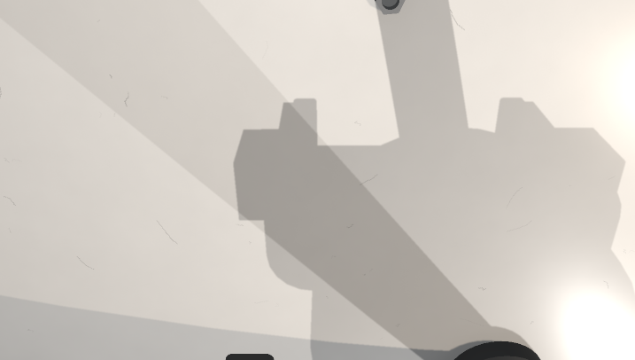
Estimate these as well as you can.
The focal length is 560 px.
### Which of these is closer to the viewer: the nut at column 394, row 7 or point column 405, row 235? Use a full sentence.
Of the nut at column 394, row 7 and point column 405, row 235, nearest the camera position is the nut at column 394, row 7.

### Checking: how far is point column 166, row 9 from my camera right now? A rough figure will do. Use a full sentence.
Point column 166, row 9 lies at roughly 35 centimeters from the camera.

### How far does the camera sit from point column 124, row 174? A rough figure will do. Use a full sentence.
Measured from the camera, point column 124, row 174 is 41 centimeters away.

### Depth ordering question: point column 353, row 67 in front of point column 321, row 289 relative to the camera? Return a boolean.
True

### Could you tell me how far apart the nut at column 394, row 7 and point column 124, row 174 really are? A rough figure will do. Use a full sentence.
The segment joining the nut at column 394, row 7 and point column 124, row 174 has a length of 22 centimeters.

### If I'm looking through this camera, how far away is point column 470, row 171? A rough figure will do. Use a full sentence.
In camera coordinates, point column 470, row 171 has a depth of 41 centimeters.

